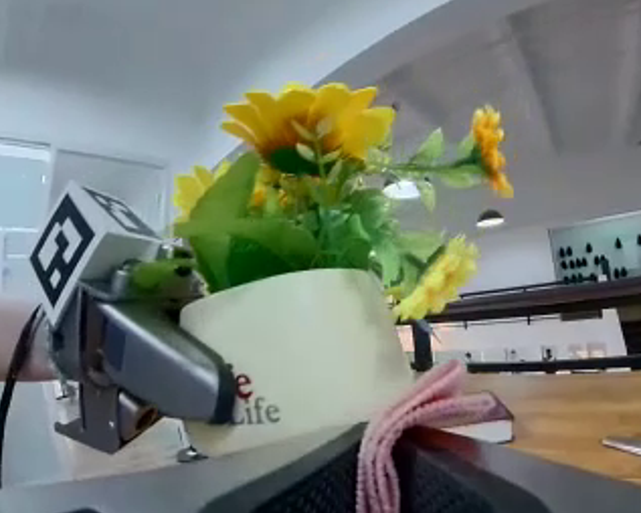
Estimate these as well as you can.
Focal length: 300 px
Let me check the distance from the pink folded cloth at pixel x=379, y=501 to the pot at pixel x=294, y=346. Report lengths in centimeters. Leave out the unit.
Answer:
6.4
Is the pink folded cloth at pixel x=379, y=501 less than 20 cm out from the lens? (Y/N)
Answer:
Y.
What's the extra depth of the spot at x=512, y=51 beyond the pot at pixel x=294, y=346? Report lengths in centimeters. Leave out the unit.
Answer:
253.6
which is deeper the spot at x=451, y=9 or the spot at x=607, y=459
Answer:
spot at x=451, y=9
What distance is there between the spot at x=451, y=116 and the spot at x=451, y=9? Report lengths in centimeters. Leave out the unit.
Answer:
341.1
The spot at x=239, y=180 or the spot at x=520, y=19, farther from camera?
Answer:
spot at x=520, y=19
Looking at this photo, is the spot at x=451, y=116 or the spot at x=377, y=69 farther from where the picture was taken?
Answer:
spot at x=451, y=116
